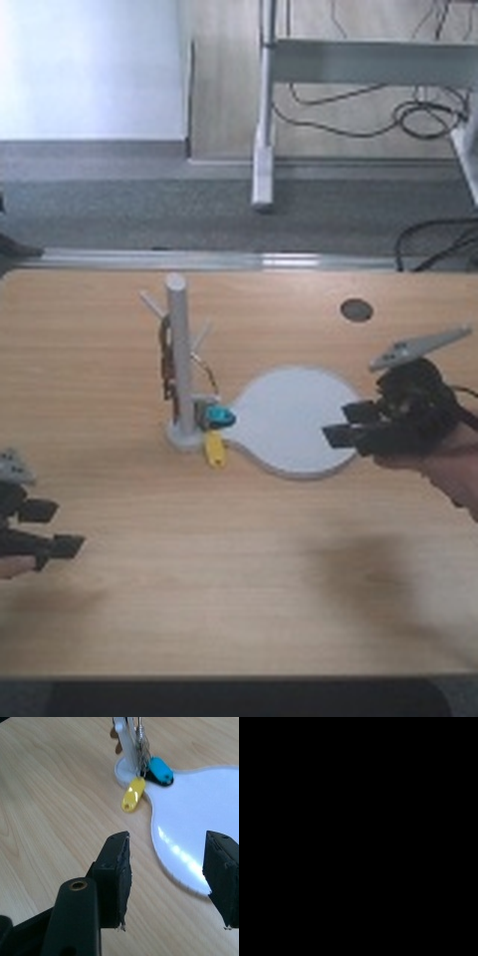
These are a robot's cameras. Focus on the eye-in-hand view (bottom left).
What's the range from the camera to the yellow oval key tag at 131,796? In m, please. 0.279 meters
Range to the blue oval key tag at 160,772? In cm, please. 27.8 centimeters
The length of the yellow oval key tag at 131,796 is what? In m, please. 0.052 meters
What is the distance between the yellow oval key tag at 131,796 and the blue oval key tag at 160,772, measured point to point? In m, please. 0.048 meters
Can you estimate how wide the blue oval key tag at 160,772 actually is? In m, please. 0.021 meters
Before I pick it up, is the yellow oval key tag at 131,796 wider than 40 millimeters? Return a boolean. False
